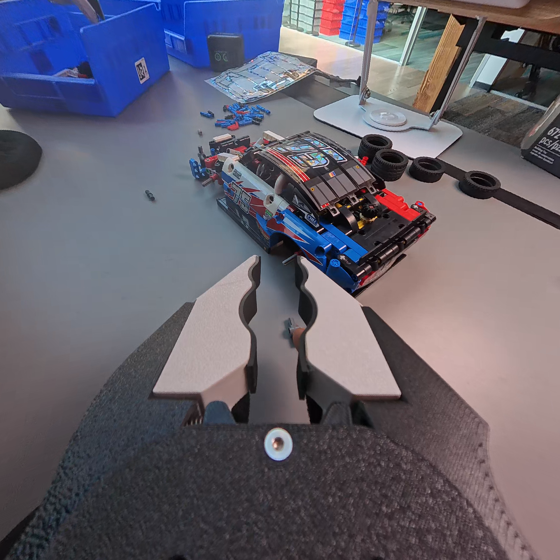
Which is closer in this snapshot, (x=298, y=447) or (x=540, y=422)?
(x=298, y=447)

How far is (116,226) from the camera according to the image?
0.802 feet

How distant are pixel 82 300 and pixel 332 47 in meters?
4.851

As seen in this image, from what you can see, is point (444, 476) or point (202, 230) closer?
point (444, 476)

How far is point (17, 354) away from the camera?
16.7 cm

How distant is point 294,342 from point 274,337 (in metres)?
0.016

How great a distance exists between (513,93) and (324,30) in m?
3.083

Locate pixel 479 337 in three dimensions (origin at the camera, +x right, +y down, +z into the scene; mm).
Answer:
(160, 46, 188)

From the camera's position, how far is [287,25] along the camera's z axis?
13.649 feet

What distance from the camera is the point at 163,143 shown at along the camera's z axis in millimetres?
347

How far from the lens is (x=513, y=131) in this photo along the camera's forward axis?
6.791 feet

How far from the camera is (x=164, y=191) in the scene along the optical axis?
282 mm

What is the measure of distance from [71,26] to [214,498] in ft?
2.750

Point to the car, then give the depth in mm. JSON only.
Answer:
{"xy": [306, 206], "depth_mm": 184}

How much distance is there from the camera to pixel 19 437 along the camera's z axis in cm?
13.9

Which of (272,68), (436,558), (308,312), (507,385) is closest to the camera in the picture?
(436,558)

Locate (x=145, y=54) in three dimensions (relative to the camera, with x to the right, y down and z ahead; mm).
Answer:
(-249, -419, 436)

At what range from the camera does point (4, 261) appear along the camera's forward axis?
213mm
